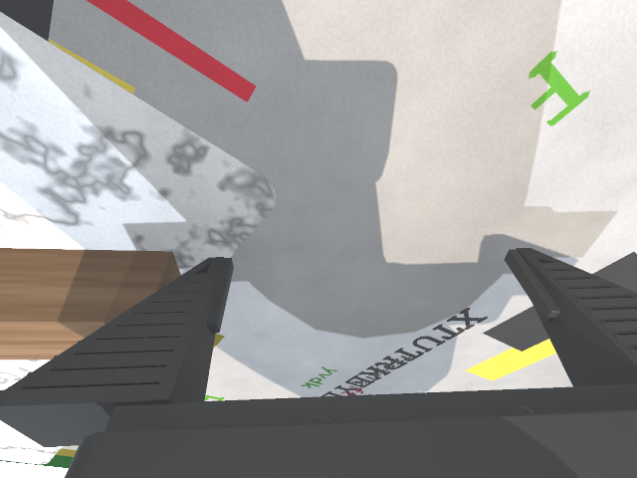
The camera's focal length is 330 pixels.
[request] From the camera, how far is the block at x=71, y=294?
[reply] 10.5 cm
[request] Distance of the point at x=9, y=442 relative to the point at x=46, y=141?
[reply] 29.8 cm
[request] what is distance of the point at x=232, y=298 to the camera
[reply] 14.2 cm
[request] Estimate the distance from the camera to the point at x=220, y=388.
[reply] 20.3 cm
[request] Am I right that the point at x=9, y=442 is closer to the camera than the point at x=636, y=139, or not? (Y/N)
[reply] N
